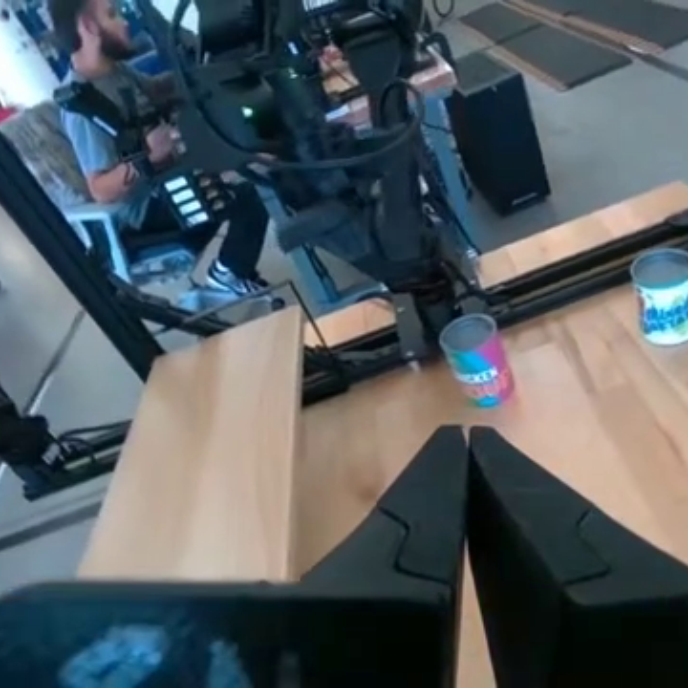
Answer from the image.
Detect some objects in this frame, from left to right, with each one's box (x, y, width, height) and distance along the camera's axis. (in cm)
- wooden board: [78, 308, 226, 273]; 54.3 cm
- black computer tower: [447, 54, 103, 160]; 254.7 cm
- black floor mat: [493, 25, 138, 65]; 401.5 cm

